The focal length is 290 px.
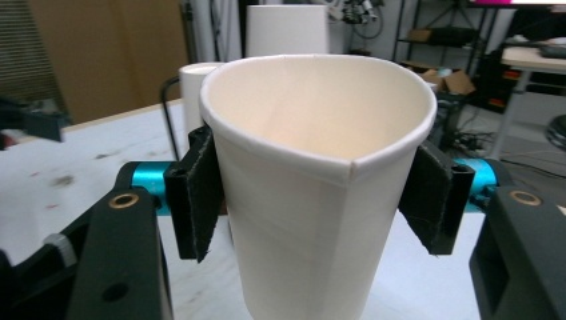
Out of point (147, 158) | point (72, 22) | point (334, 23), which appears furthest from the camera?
point (334, 23)

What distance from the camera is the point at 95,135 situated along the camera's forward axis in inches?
19.13

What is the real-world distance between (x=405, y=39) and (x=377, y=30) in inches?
20.56

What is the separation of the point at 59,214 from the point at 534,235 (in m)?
0.390

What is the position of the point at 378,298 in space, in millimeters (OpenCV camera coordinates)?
(74, 108, 224)

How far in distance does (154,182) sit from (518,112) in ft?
6.074

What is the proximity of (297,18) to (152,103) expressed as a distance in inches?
76.43

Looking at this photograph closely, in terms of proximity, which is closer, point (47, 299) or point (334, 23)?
point (47, 299)

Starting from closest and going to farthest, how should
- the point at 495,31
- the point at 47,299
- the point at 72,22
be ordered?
1. the point at 47,299
2. the point at 72,22
3. the point at 495,31

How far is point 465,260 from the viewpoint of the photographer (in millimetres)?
255

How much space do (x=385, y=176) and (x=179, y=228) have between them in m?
0.053

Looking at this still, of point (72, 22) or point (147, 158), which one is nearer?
point (147, 158)

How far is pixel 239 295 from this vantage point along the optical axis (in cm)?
22.7

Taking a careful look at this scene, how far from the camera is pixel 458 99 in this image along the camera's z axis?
159.6cm

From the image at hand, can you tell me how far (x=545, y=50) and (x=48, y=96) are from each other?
261.2 cm

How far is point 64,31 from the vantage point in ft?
4.863

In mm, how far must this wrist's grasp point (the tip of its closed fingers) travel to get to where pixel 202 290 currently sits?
170

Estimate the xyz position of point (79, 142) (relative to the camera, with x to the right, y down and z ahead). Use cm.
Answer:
(-32.9, -2.8, 46.6)

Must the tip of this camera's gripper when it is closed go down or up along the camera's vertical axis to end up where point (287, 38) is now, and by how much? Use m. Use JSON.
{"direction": "up", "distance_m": 0.085}

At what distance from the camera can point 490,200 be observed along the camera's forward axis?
6.8 cm

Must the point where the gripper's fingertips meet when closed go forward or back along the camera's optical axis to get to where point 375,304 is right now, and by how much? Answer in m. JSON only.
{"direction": "forward", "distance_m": 0.106}

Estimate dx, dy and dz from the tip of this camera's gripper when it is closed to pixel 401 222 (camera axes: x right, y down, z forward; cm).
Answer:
(11.3, 5.8, 18.6)

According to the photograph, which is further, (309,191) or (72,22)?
(72,22)

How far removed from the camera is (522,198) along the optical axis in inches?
2.56

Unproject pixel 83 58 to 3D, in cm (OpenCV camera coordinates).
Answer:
(-109.4, -55.8, 157.9)

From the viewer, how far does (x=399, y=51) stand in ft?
9.947

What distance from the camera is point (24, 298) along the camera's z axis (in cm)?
6.0
